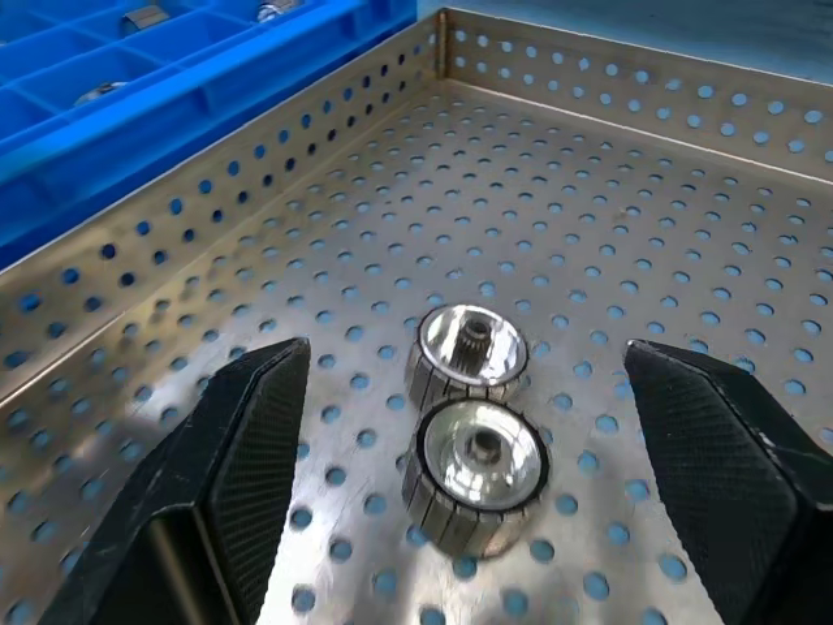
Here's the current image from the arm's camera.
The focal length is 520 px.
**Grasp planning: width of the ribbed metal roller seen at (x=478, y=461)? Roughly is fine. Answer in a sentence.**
From the image, the width of the ribbed metal roller seen at (x=478, y=461) is estimated at 4 cm.

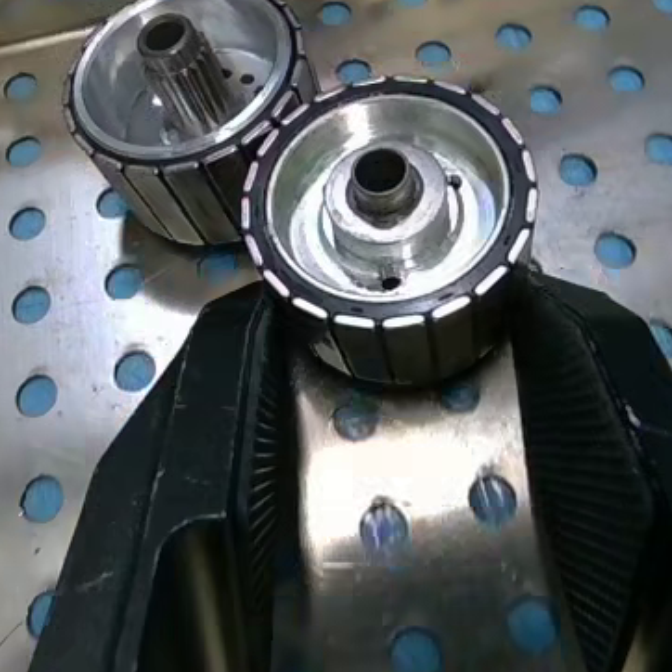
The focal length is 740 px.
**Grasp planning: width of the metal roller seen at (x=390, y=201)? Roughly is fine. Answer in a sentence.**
From the image, the width of the metal roller seen at (x=390, y=201) is estimated at 4 cm.

